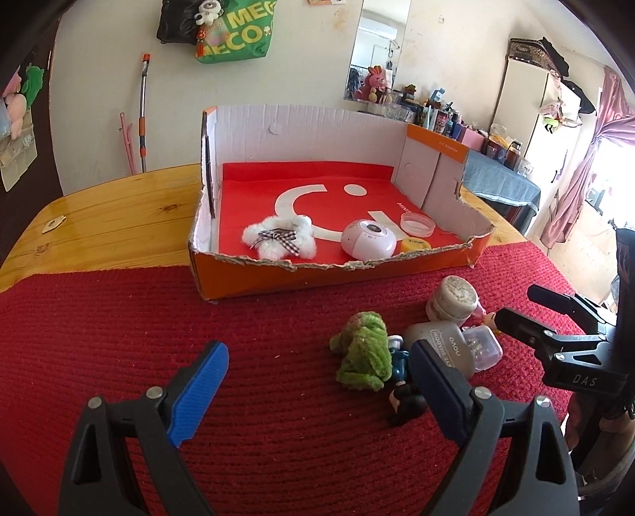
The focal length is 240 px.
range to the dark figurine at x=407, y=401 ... 10.8 cm
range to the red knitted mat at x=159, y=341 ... 12.9 cm
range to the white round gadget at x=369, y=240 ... 18.8 cm
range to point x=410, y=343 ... 13.8 cm
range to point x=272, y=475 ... 8.8 cm
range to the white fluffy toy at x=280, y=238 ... 18.4 cm
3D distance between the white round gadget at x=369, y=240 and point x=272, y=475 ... 17.2 cm
